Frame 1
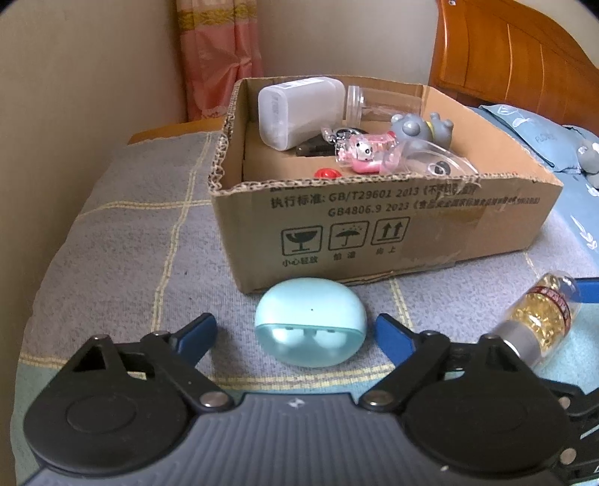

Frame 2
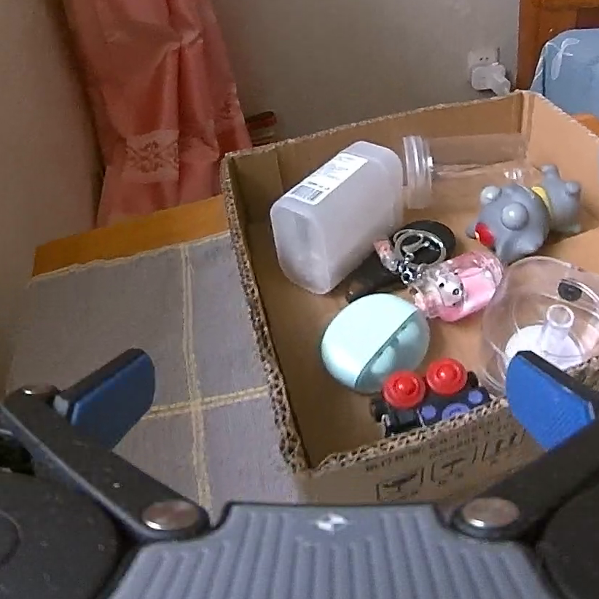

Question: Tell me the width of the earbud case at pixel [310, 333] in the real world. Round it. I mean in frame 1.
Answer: 6 cm.

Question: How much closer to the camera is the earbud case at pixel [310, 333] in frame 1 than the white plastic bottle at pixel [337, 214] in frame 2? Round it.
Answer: 18 cm.

